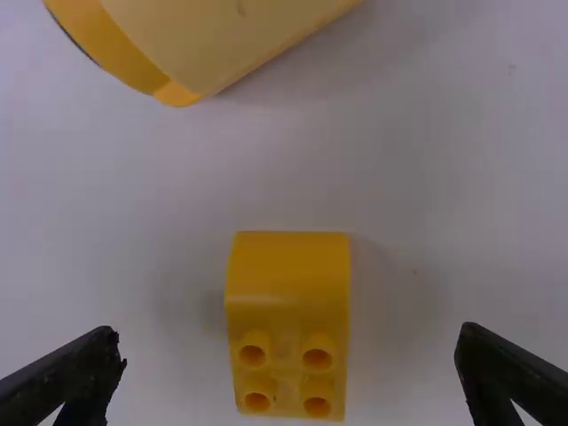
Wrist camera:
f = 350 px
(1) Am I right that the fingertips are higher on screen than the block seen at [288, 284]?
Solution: no
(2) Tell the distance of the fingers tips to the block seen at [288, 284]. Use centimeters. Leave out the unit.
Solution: 2
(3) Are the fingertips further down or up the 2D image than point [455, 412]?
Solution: up
